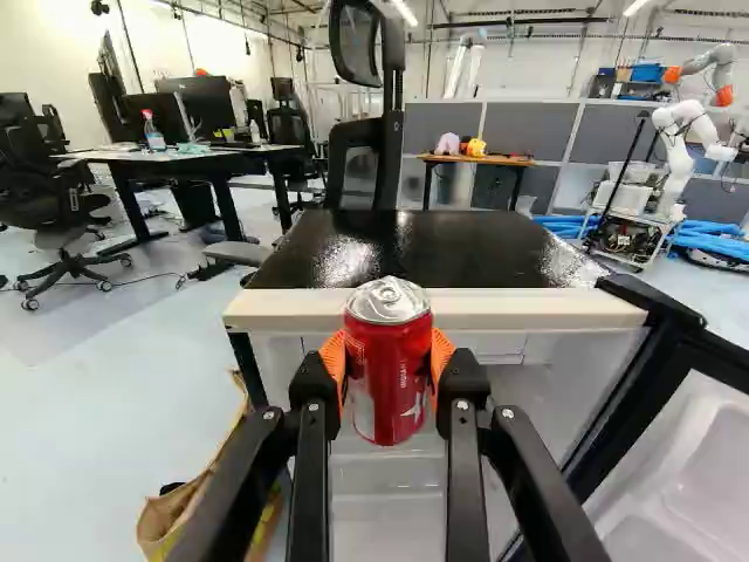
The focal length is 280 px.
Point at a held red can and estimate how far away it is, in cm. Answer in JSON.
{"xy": [389, 362], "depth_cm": 16.2}
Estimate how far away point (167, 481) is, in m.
0.855
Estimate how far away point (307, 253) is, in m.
0.405
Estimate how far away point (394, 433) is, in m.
0.188
